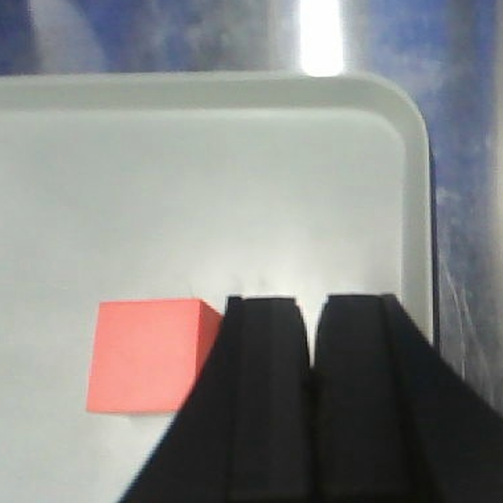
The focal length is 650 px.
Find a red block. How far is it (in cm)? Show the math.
Position in the image: (150, 343)
Edge pixels: (154, 301), (154, 412)
Apparent size = 412 - 301 = 111 px
Real size ≈ 3.4 cm
Depth = focal length × real size / apparent size = 650 × 3.4 / 111 = 19.9 cm
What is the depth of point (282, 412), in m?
0.080
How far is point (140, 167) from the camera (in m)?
0.281
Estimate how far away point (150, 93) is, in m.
0.286
